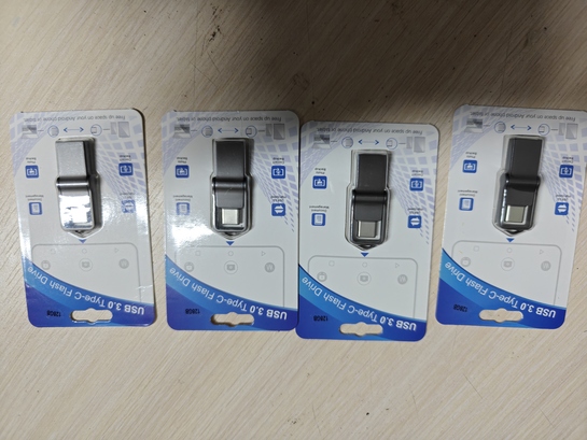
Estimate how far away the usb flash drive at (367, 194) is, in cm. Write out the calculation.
Endpoints: (369, 150), (367, 248)
Physical span: about 4.8 cm
Span in pixels = sqrt((369 - 367)^2 + (248 - 150)^2) = 98 px
Focal length: about 390 px
Depth = focal length * physical span / span in pixels = 390 * 4.8 / 98 = 19.1 cm
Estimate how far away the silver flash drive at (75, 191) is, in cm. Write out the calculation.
Endpoints: (73, 139), (80, 232)
Physical span: about 4.6 cm
Span in pixels = sqrt((80 - 73)^2 + (232 - 139)^2) = 93 px
Depth = focal length * physical span / span in pixels = 390 * 4.6 / 93 = 19.3 cm
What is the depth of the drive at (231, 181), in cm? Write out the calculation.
Endpoints: (231, 138), (230, 236)
Physical span: about 4.8 cm
Span in pixels = sqrt((231 - 230)^2 + (236 - 138)^2) = 98 px
Depth = focal length * physical span / span in pixels = 390 * 4.8 / 98 = 19.1 cm
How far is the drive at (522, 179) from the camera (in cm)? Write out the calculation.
Endpoints: (525, 136), (513, 233)
Physical span: about 4.8 cm
Span in pixels = sqrt((525 - 513)^2 + (233 - 136)^2) = 98 px
Depth = focal length * physical span / span in pixels = 390 * 4.8 / 98 = 19.1 cm
